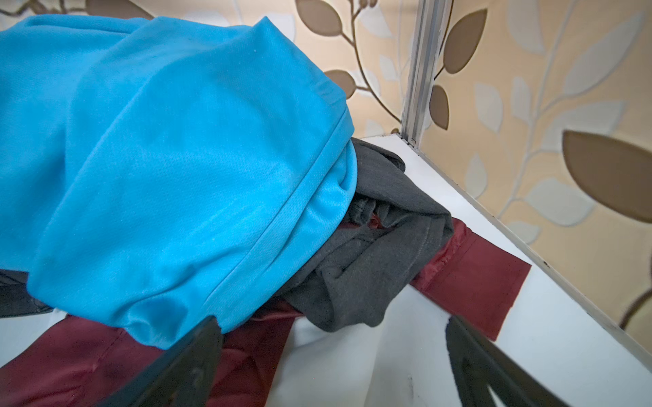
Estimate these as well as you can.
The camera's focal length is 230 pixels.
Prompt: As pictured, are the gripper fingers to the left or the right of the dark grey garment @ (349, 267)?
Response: Left

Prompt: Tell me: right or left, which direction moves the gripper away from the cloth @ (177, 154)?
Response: Right

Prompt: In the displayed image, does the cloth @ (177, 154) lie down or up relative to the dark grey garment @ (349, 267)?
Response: Up

